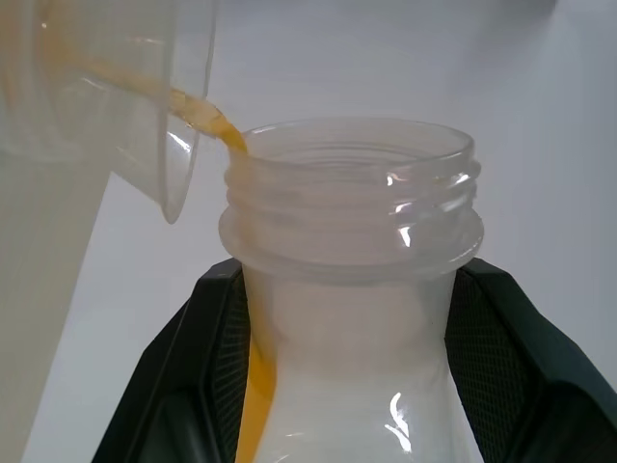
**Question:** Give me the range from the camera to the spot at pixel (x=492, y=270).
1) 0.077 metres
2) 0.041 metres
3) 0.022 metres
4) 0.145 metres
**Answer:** 1

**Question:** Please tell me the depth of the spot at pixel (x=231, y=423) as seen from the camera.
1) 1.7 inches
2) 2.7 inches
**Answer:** 2

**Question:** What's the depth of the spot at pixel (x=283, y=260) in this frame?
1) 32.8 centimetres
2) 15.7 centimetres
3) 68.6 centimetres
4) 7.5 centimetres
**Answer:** 4

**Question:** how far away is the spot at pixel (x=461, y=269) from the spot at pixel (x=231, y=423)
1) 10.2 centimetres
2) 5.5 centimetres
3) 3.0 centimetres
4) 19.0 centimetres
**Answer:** 2

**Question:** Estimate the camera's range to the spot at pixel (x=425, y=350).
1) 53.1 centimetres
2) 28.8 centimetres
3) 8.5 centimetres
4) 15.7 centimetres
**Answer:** 3

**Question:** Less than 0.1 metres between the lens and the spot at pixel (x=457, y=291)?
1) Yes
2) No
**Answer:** 1

